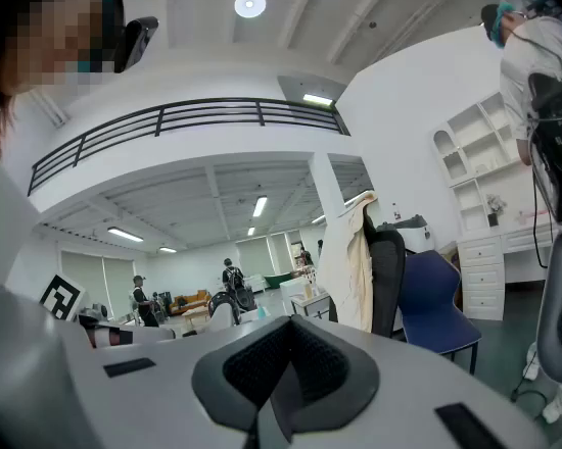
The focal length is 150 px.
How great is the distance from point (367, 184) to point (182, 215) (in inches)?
204.01

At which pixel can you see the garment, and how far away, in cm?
(352, 256), 54.2 cm

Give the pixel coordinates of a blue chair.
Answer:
(431,307)

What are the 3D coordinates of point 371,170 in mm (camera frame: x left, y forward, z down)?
(-1478, 2271, -921)

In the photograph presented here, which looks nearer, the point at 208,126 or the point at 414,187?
the point at 414,187

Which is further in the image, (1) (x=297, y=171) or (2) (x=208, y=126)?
(1) (x=297, y=171)

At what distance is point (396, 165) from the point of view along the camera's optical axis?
182.3 cm

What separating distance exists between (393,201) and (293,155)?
5.314 feet

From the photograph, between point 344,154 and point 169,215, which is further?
point 169,215

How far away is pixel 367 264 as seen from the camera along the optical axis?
0.504 metres

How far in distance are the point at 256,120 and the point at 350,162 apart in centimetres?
173.4

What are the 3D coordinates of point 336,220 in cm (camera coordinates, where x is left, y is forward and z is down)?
(-29.2, 77.8, -2.2)

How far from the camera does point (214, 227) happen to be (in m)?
4.767

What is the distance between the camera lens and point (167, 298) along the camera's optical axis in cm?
486.9

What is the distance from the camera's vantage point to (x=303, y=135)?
2.169m

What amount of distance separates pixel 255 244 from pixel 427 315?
5573 mm

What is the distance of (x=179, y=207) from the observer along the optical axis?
3.031 metres

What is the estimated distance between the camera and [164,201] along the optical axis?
8.553 ft

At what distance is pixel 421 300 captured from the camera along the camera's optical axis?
25.58 inches
